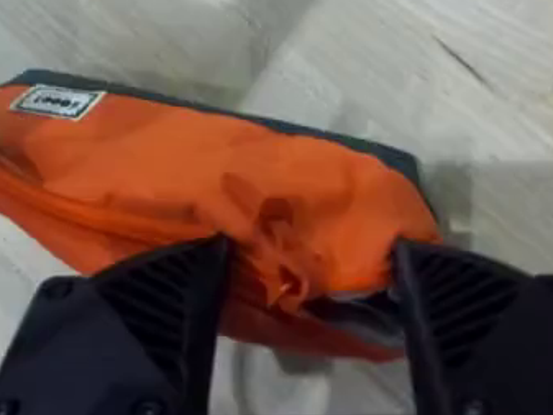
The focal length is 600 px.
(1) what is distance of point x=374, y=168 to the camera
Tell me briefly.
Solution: Looking through the camera, point x=374, y=168 is about 23.0 cm away.
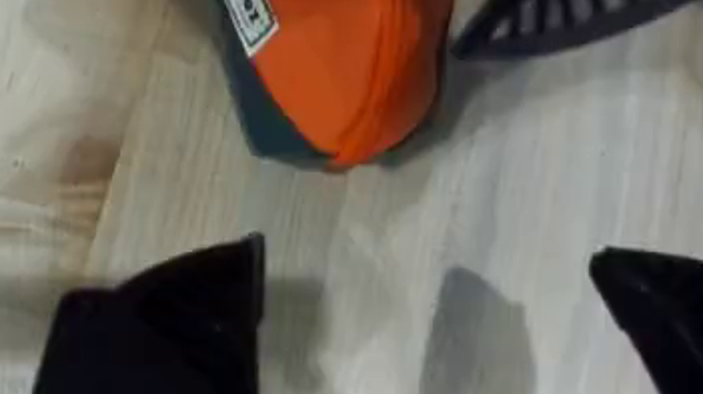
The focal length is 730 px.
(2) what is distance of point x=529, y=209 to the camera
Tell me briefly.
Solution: Looking through the camera, point x=529, y=209 is about 32.4 cm away.
